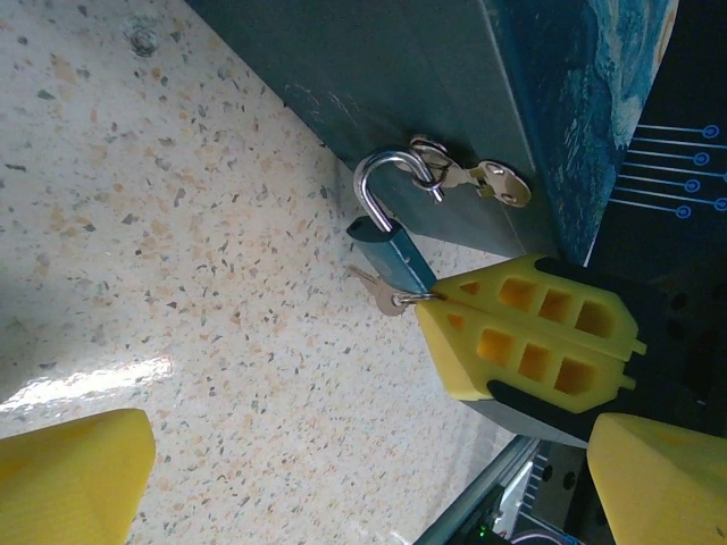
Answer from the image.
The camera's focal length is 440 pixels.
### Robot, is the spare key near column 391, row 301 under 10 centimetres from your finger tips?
yes

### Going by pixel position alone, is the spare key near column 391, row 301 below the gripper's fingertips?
no

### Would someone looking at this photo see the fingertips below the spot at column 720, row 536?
no

